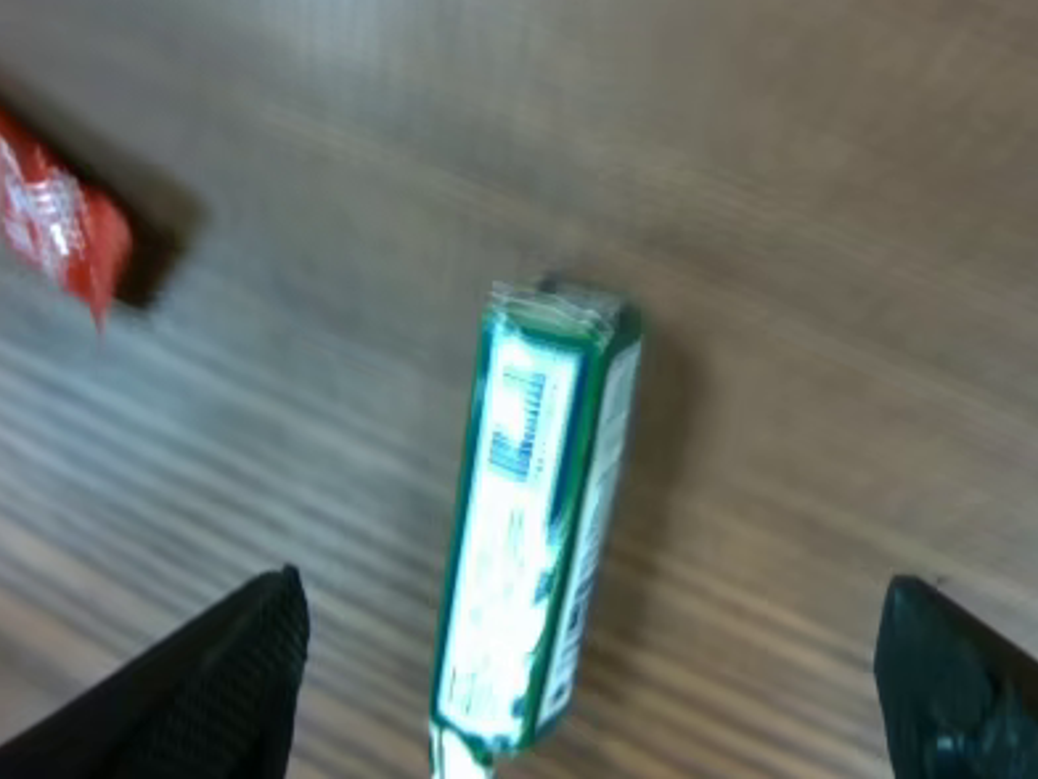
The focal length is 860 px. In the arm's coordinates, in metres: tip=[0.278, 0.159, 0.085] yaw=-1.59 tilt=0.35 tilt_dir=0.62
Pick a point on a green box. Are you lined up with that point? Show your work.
Green box: pixel (560, 329)
Where the gripper would land: (686, 398)
Offset right in the image ≈ -0.019 m
Offset up in the image ≈ 0.020 m
Image right, in the arm's axes = (cos(yaw), sin(yaw)) = (cos(-1.59), sin(-1.59)) = (-0.019, -1.000)
Image up, in the arm's axes = (-sin(yaw), cos(yaw)) = (1.000, -0.019)
Move = offset right × image right + offset up × image up = -0.019 × (-0.019, -1.000) + 0.020 × (1.000, -0.019) = (0.020, 0.019) m
Goal = tip + move = (0.278, 0.159) + (0.020, 0.019) = (0.298, 0.178) m
Length of the move = √(0.020² + 0.019²) = 0.028 m
Lined up (within 0.02 m)? 0.028 ≥ 0.02, so no
